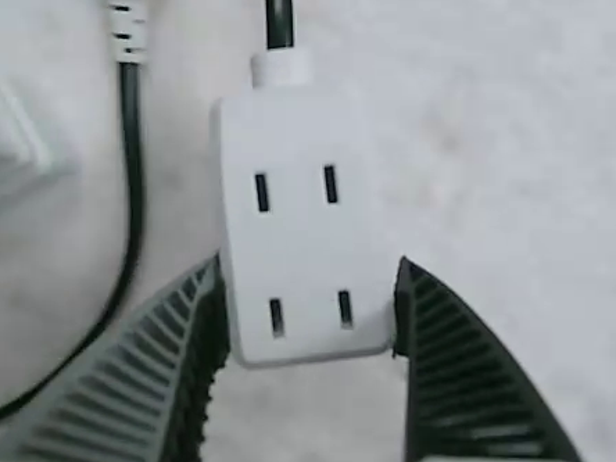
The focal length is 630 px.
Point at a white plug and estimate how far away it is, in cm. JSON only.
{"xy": [308, 274], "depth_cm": 10.5}
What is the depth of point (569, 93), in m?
0.166
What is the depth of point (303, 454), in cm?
17.7
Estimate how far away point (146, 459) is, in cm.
7.8
